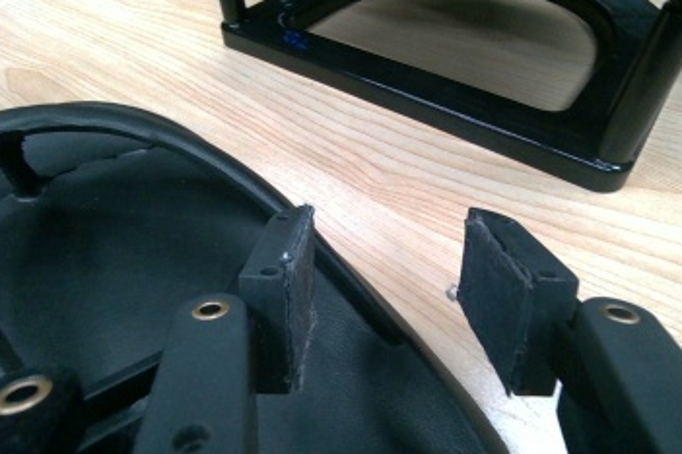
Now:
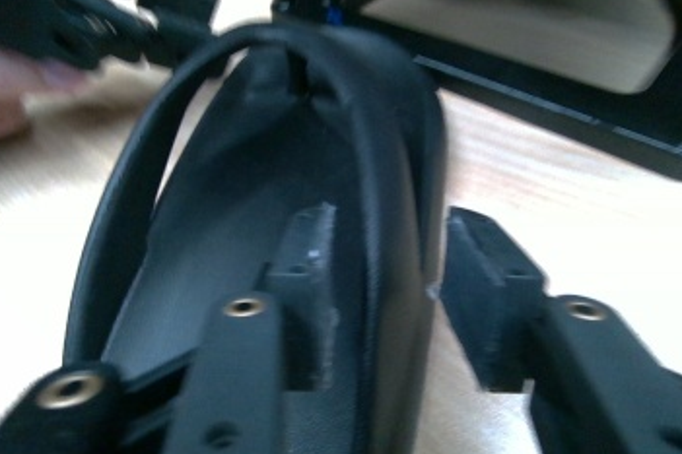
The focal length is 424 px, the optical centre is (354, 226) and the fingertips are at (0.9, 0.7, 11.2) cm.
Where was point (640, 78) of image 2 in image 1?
[565, 97]
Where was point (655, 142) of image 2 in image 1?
[575, 156]
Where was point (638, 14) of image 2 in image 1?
[565, 37]
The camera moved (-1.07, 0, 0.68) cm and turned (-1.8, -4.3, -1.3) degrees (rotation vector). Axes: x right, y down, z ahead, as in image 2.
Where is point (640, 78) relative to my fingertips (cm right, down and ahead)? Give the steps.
Match in image 1: (565, 97)
Lens distortion: small
With the camera's turn undone = (565, 97) rotated by (1.8, 4.3, 1.3) degrees = (612, 82)
Disparity in x = 612 − 640 = -28 px
Pixels from centre = 612 − 354 = 258 px
Depth = (focal length × move right − pixels from centre × move ahead) / disparity = (424 × (-1.07) − 258 × 0.68) / (-28) = (-453.68 − 175.44) / (-28) = -629.12 / (-28) = 22.5 cm
Right of the camera ≈ 15.3 cm
Down from the camera ≈ -8.0 cm
Offset = (right, down, depth) − fingertips = (15.3, -8.0, 22.5) − (0.9, 0.7, 11.2) = (14.4, -8.7, 11.3) cm
Between the fingers? no
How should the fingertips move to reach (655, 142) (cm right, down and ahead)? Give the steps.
Match in image 1: (575, 156)
Lens distortion: small
With the camera's turn undone = (575, 156) rotated by (1.8, 4.3, 1.3) degrees = (620, 145)
Disparity in x = 620 − 655 = -35 px
Pixels from centre = 620 − 354 = 266 px
Depth = (focal length × move right − pixels from centre × move ahead) / disparity = (424 × (-1.07) − 266 × 0.68) / (-35) = (-453.68 − 180.88) / (-35) = -634.56 / (-35) = 18.1 cm
Right of the camera ≈ 13.0 cm
Down from the camera ≈ -3.6 cm
Offset = (right, down, depth) − fingertips = (13.0, -3.6, 18.1) − (0.9, 0.7, 11.2) = (12.1, -4.3, 6.9) cm
Between the fingers? no
